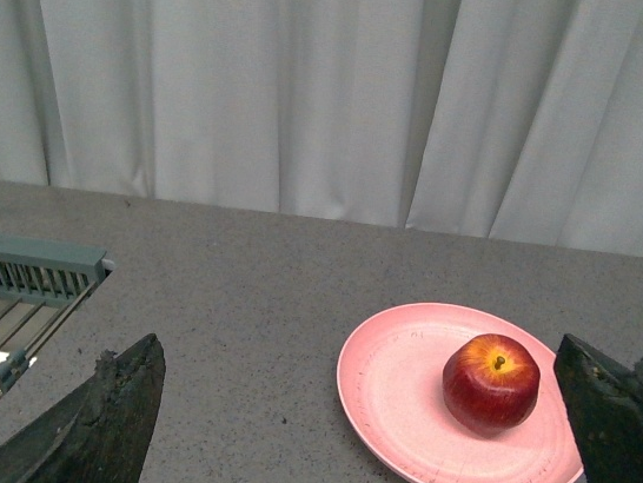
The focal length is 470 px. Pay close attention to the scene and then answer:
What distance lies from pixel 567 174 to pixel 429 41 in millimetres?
260

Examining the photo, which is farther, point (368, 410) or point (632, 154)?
point (632, 154)

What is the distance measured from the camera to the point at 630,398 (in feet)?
0.253

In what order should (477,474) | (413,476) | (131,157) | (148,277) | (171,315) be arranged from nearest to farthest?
(413,476) → (477,474) → (171,315) → (148,277) → (131,157)

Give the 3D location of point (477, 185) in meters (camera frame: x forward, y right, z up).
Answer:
(0.692, 0.227, 0.081)

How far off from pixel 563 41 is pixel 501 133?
128 millimetres

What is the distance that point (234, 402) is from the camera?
42.6 cm

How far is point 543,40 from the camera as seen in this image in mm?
590

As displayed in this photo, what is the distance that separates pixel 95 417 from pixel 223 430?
360 millimetres

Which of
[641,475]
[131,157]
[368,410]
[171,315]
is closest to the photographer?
[641,475]

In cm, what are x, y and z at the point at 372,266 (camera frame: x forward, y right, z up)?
(63.6, 6.9, -3.5)

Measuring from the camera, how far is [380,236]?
71.0 centimetres

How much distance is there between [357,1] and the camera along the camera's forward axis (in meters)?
0.585

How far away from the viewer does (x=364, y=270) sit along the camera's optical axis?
629mm

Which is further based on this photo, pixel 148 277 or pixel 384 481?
pixel 148 277

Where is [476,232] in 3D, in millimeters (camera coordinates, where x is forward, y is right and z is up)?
(730, 238, 13)

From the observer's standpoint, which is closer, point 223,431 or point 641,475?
point 641,475

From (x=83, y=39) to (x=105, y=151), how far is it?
164 mm

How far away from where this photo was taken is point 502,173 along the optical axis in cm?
67.8

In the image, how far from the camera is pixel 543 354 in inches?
18.51

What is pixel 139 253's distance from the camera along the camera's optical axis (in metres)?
0.631

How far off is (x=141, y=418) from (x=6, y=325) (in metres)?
0.649

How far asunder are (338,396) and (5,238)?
1.700ft
